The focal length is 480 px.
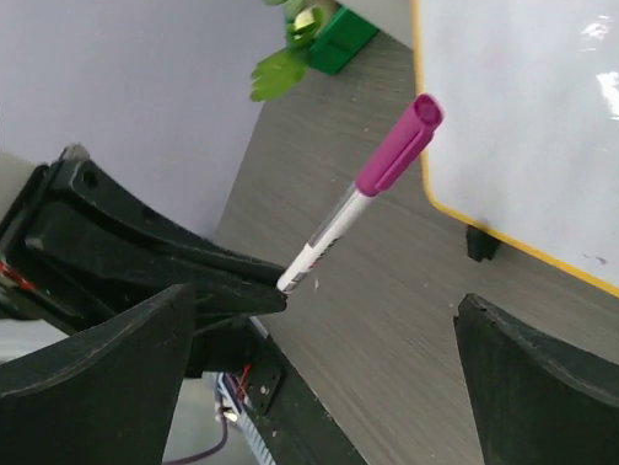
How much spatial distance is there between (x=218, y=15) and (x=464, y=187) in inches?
21.73

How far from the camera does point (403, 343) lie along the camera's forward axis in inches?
17.26

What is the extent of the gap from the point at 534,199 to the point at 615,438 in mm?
272

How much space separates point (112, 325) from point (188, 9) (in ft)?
2.395

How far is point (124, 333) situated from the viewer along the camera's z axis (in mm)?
102

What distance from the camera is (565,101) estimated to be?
264 millimetres

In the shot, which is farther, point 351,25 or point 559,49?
point 351,25

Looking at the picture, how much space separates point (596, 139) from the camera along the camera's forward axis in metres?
0.255

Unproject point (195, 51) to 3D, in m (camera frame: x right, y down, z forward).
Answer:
(-0.176, -0.282, 0.759)

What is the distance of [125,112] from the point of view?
752 mm

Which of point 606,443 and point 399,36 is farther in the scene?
point 399,36

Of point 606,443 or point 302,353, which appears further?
point 302,353

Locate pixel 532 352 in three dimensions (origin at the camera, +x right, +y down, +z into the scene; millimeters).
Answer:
(45, 24, 93)

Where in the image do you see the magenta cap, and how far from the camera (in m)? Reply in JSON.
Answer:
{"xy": [397, 145], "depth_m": 0.159}

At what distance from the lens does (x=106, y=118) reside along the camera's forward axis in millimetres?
744

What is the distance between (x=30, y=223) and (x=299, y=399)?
40.4 cm

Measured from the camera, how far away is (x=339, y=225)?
20.0cm

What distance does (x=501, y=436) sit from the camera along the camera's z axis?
10.9 centimetres
